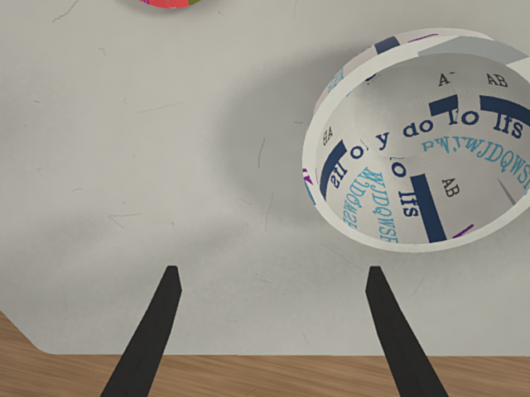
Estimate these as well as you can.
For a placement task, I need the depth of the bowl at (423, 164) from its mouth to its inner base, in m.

0.044

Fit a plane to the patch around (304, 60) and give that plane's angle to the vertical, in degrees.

90

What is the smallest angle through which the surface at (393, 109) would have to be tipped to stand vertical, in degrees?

90

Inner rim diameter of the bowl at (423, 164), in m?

0.078

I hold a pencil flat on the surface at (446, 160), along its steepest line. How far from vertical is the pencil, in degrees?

37

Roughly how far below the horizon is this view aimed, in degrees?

53

